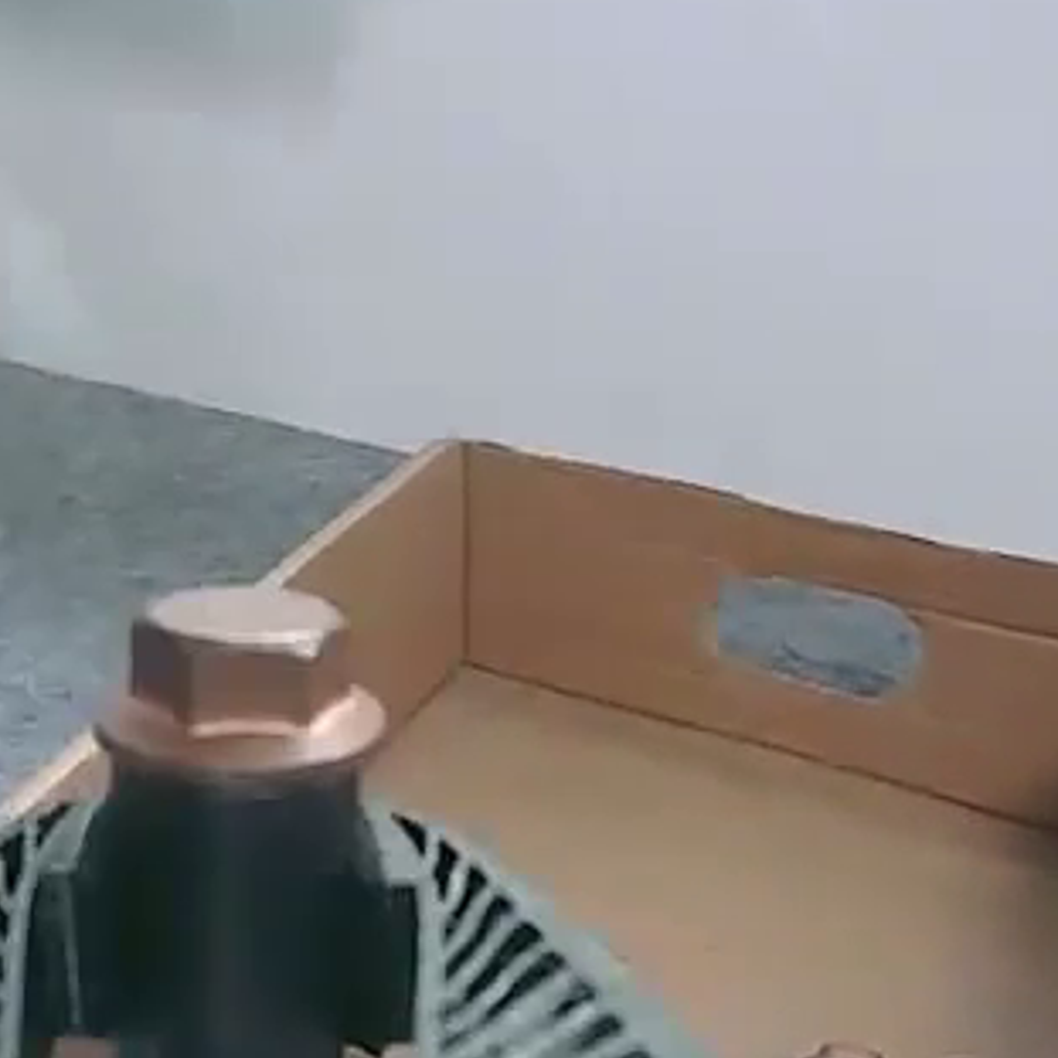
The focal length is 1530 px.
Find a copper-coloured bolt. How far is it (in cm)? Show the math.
Location: (243, 685)
Endpoints: (130, 682), (355, 682)
Apparent size = 355 − 130 = 225 px
Real size ≈ 1.7 cm
Distance = focal length × real size / apparent size = 1530 × 1.7 / 225 = 11.6 cm
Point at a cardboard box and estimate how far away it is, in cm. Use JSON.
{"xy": [1039, 862], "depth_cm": 32.0}
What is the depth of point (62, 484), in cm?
51.6
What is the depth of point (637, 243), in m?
0.462
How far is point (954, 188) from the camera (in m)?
0.414
